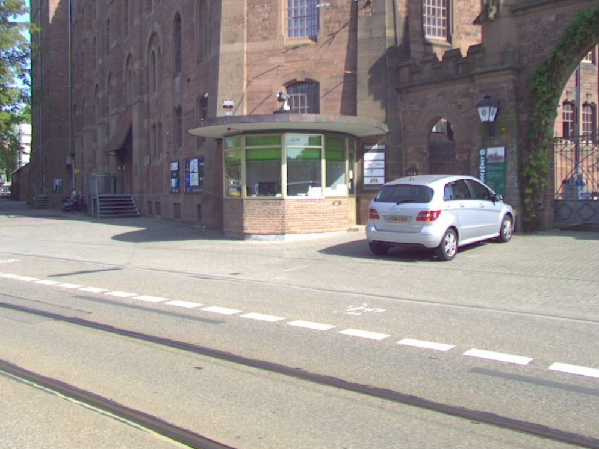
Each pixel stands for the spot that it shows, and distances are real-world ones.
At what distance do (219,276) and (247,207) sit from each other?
5.05m

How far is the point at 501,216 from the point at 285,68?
28.5ft

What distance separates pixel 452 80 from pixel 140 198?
18.0m

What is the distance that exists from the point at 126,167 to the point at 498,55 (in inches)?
926

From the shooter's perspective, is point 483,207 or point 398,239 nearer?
point 398,239

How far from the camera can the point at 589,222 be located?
1506 centimetres

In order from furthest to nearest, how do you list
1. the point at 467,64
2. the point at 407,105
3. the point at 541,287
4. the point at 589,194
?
the point at 407,105, the point at 467,64, the point at 589,194, the point at 541,287

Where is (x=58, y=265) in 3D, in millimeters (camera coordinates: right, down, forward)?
(-5387, 886, 13191)

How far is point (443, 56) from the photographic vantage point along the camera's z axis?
1946 cm

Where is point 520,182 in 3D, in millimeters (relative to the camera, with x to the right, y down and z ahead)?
(5547, -1054, 15504)

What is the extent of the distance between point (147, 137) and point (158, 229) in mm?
8271

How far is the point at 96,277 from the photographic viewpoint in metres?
10.9

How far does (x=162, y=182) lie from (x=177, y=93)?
425cm

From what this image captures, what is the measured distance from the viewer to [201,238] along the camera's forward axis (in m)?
18.0

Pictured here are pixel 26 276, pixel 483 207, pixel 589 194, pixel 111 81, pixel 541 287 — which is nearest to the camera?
pixel 541 287

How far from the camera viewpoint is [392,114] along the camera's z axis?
18.1 m

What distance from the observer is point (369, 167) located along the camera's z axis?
18026mm

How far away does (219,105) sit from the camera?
19.5 metres

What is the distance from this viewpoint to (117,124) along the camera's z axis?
33.8 metres

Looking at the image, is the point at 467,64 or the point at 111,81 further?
the point at 111,81

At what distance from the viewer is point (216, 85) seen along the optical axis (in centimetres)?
1963

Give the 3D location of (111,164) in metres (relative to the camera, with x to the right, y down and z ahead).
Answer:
(-11.19, -3.48, 34.91)

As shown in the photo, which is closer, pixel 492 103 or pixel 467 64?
pixel 492 103
